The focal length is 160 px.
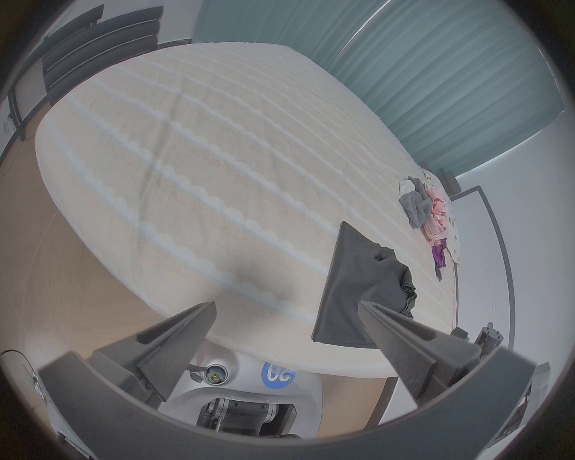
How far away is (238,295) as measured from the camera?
175 millimetres

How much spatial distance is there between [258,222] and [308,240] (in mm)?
85

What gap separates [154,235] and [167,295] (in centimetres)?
7.1

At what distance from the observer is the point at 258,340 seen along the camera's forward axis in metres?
0.171

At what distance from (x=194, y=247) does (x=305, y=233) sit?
0.161 meters

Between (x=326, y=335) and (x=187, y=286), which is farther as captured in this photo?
(x=326, y=335)

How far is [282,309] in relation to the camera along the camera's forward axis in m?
0.194

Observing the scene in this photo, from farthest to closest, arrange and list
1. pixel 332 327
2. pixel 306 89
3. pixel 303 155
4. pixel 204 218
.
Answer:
pixel 306 89
pixel 303 155
pixel 332 327
pixel 204 218

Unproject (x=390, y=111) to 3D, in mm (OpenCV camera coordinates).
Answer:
(949, -1086, 1036)

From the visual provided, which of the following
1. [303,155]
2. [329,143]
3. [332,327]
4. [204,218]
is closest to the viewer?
[204,218]

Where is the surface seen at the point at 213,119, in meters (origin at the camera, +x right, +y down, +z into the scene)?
(-0.135, -0.204, 0.232)

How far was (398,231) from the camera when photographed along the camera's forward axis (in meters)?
0.419

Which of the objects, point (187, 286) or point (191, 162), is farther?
point (191, 162)

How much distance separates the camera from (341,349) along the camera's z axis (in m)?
0.212

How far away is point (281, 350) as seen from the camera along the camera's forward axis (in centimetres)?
17.9

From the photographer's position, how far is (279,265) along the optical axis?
211 mm

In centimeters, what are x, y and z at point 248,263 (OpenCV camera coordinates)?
(-5.0, 4.2, 19.3)

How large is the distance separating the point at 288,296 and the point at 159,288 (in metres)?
0.162

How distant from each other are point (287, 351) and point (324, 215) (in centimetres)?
22.9

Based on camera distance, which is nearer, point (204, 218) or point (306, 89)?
point (204, 218)

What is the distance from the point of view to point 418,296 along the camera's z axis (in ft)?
1.282

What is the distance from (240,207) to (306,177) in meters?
0.147

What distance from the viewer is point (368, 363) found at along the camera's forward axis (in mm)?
230
